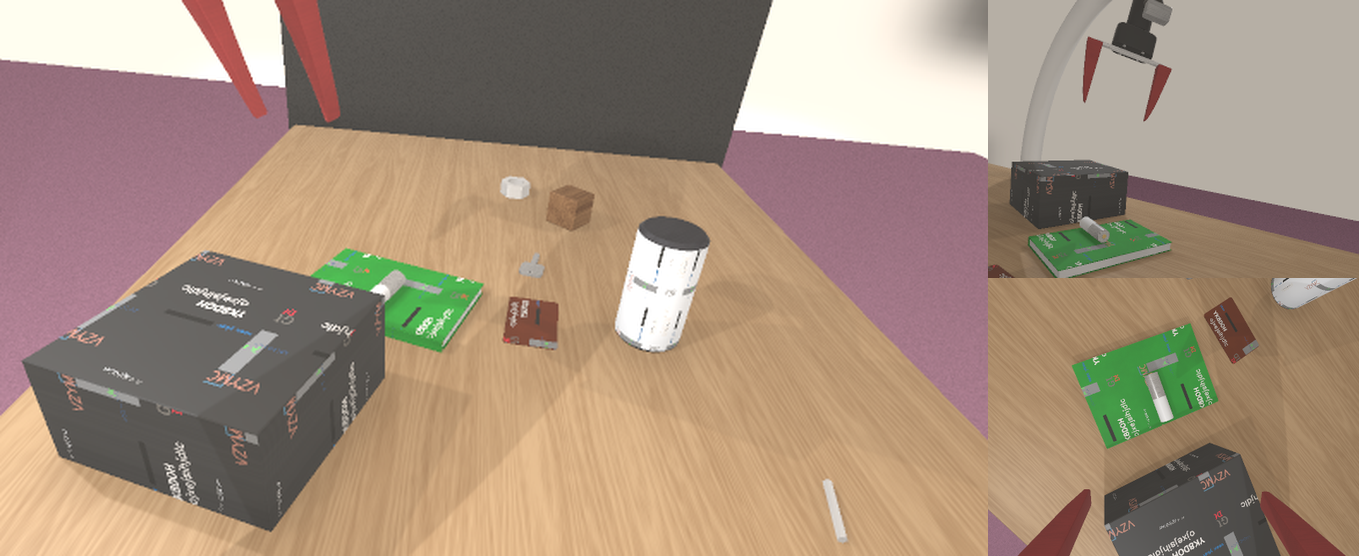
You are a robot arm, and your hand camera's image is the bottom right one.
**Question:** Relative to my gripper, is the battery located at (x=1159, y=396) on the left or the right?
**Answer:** Left.

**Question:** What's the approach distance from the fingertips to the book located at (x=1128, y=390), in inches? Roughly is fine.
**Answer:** 8 in.

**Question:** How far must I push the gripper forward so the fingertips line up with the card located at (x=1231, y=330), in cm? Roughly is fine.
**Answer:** 26 cm.

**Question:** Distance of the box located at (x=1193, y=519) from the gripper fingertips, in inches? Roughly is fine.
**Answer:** 6 in.

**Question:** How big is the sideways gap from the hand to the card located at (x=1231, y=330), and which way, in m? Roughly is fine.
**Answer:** Right: 0.10 m.

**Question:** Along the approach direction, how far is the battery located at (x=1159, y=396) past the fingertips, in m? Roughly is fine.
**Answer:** 0.18 m.

